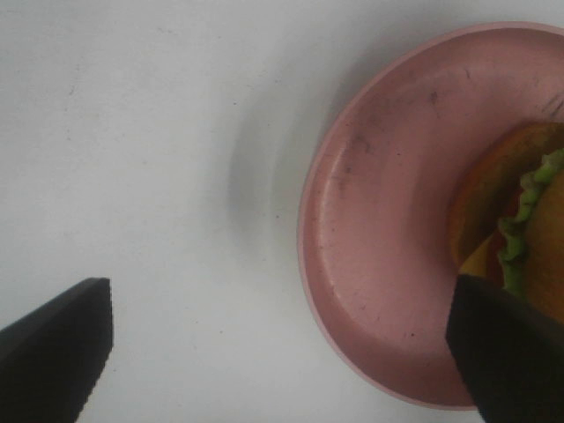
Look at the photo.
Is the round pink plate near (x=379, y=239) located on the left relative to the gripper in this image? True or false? false
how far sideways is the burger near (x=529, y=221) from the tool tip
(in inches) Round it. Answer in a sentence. Centering the tool tip on the burger near (x=529, y=221) calls for a sideways translation of 4 inches right.
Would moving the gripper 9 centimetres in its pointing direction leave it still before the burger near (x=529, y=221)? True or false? false
